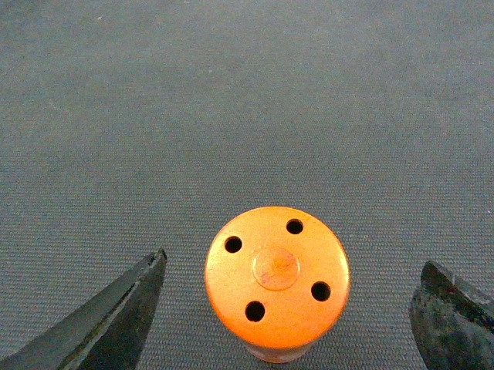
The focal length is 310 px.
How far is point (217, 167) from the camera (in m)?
0.22
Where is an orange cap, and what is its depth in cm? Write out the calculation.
Pixel: (277, 281)
Opposite edges: (226, 224), (327, 329)
Span in pixels = √((327 - 226)² + (329 - 224)²) = 146 px
Physical span ≈ 4.4 cm
Depth = focal length · physical span / span in pixels = 310 · 4.4 / 146 = 9.3 cm
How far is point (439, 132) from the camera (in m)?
0.23
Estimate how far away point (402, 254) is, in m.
0.18
